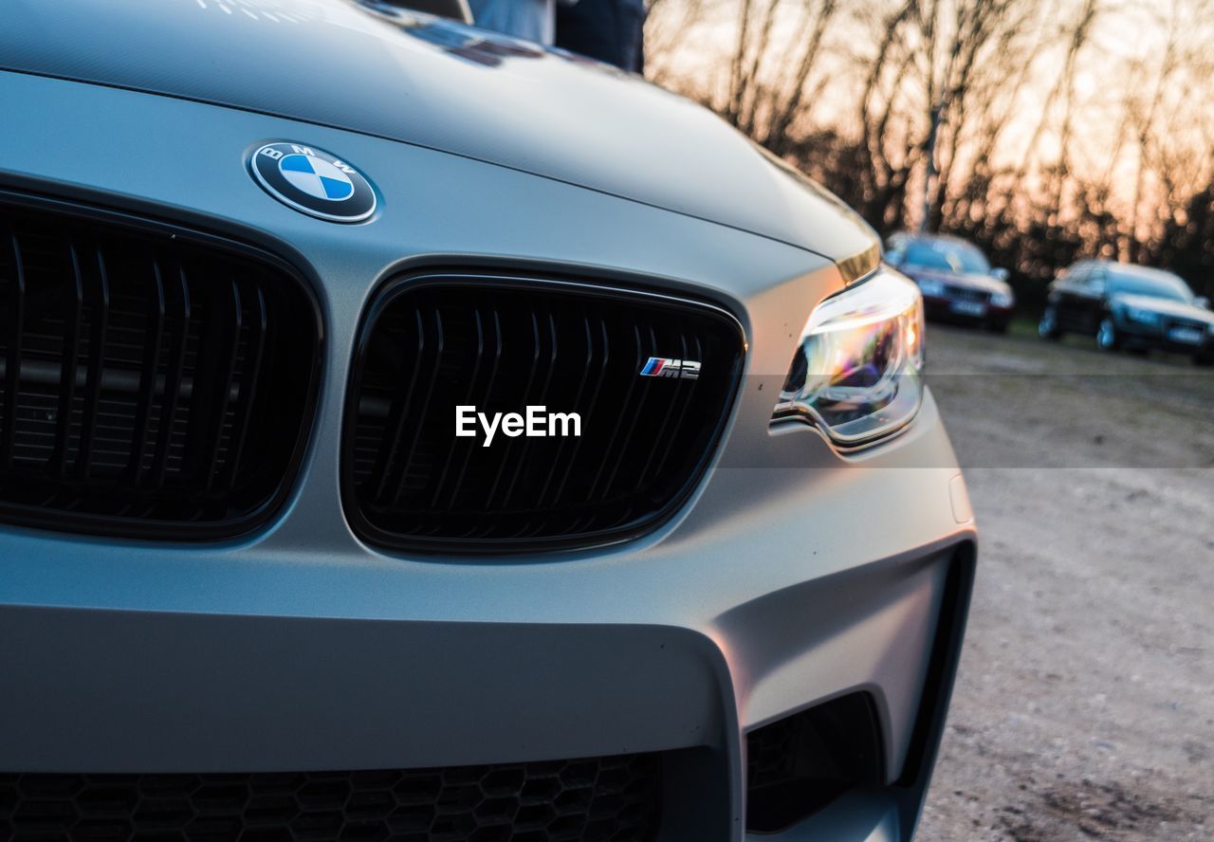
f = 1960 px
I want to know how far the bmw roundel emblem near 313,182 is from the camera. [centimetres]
Its depth is about 121.4 cm.
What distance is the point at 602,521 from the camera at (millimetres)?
About 1304 mm from the camera.
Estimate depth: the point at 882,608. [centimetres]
141.9 cm or so.
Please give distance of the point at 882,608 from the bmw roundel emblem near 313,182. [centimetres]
roughly 51.7 cm
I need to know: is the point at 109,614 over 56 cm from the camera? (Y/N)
Y
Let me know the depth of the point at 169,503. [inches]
Close to 46.9 in.
